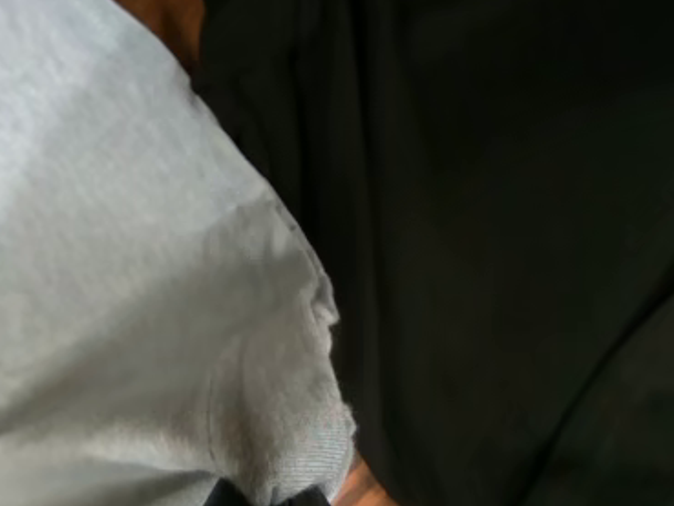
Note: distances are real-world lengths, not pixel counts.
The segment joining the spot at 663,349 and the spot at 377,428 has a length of 5.2 inches.
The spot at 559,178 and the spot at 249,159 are 5.2 inches apart.
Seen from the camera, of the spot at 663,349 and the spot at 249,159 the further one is the spot at 663,349.
